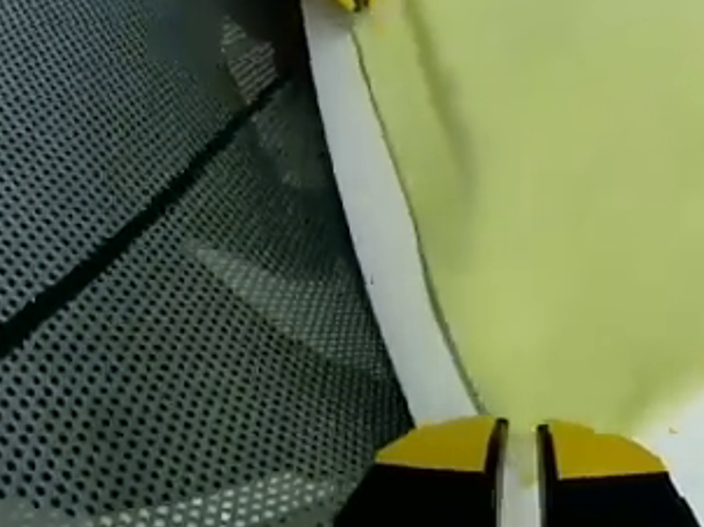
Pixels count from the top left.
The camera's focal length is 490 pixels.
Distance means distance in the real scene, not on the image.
Question: Report the point-to-point distance between the spot at column 437, row 308 and the spot at column 355, row 420.
Answer: 52 millimeters

Question: Looking at this photo, what's the depth of the spot at column 479, row 353?
Answer: 161 millimeters

Question: What's the camera's distance to the spot at column 460, row 87?
Answer: 183 millimeters

Question: How much is the distance from the spot at column 385, row 308 to the spot at column 371, row 397?
Answer: 36 millimeters

Question: What is the depth value of the spot at column 371, row 397?
Answer: 184 millimeters

Question: Depth of the spot at column 385, row 308 from the viewer?
Answer: 177 millimeters

Question: Which is the more faraway one, the spot at column 355, row 420 or the spot at column 444, row 446?
Answer: the spot at column 355, row 420

Question: Compute the depth of the spot at column 437, row 308 in camera coordinates.
Answer: 171 millimeters

